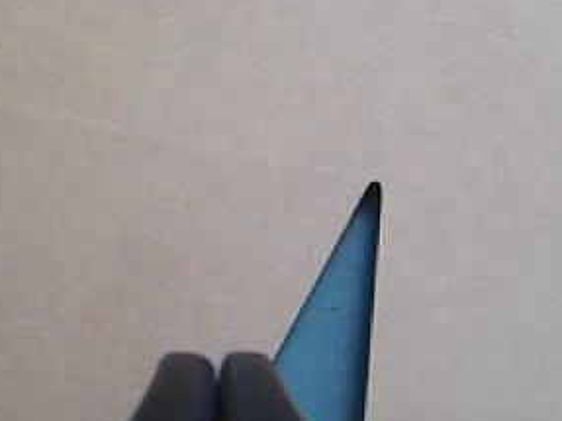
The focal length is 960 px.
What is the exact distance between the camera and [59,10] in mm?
245

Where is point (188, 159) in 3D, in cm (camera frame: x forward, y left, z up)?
(23.3, 2.2, 1.2)

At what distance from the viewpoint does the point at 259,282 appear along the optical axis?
22.1cm

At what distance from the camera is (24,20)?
0.242 metres

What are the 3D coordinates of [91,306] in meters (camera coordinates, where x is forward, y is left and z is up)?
(0.220, 0.043, -0.022)

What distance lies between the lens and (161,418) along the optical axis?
0.326 ft

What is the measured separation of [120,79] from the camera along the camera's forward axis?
0.787 feet

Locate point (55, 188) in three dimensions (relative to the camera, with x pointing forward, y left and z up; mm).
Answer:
(226, 53, 5)

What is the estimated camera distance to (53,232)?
224 mm

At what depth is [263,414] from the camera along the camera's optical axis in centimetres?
10.2

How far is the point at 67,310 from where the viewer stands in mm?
218

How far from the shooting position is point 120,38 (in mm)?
244
